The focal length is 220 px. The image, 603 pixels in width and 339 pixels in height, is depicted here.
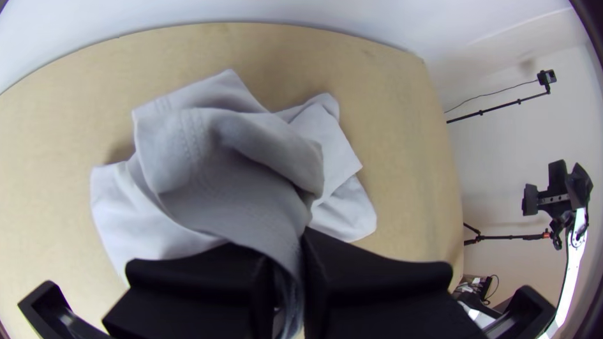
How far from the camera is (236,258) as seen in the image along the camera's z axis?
6.4 cm

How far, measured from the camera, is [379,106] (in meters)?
0.40

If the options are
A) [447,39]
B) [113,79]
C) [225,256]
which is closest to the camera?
[225,256]

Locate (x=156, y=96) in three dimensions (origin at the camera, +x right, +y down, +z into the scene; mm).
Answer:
(-172, -89, 213)

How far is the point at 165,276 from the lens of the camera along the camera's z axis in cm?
3.6

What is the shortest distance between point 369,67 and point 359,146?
18.5 centimetres

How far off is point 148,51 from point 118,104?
84 millimetres

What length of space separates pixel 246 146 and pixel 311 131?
18.6cm

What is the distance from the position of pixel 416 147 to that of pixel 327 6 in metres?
0.35

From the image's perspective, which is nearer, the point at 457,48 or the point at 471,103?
the point at 457,48

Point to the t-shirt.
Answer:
[233, 182]

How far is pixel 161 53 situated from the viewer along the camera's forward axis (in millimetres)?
217

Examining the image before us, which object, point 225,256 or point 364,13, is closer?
point 225,256

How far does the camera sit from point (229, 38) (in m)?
0.27

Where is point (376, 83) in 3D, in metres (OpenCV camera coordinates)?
(0.155, -0.176, 0.409)

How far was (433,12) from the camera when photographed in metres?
0.36

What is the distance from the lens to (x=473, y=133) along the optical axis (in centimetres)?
119.4

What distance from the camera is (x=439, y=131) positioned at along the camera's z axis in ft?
1.74
